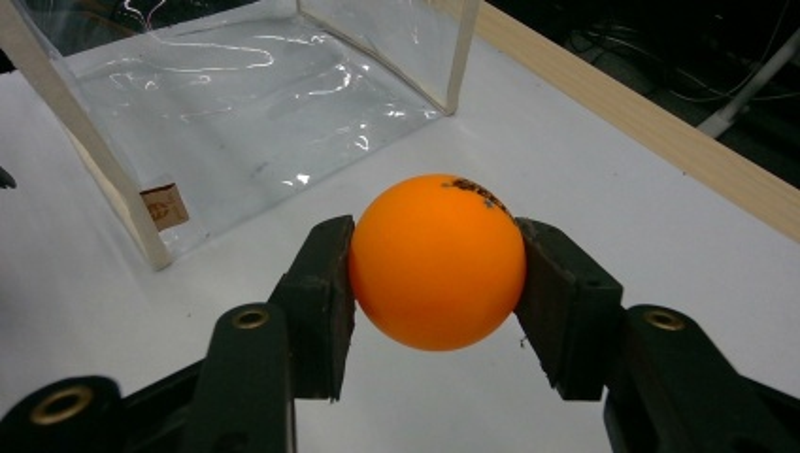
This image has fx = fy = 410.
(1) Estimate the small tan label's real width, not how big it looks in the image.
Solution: 0.7 in
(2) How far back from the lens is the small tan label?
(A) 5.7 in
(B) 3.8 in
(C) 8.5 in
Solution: (C) 8.5 in
